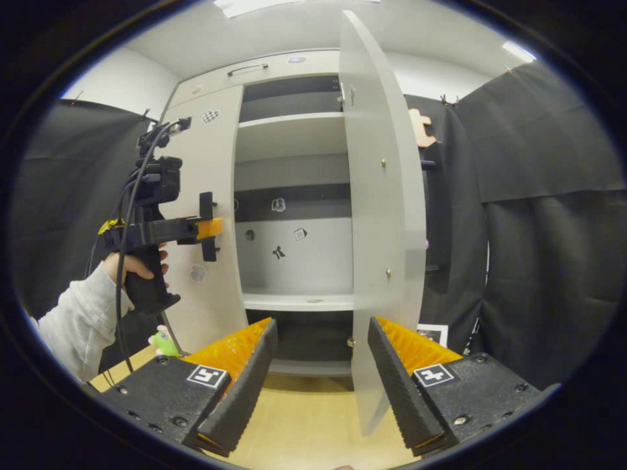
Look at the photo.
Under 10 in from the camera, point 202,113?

No

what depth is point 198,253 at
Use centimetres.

40.4 cm or so.

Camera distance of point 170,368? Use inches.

Approximately 2.3 in.

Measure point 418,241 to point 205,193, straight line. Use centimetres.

They're about 37.1 cm apart.

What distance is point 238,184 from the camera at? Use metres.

About 0.679 m from the camera.

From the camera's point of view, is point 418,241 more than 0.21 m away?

No

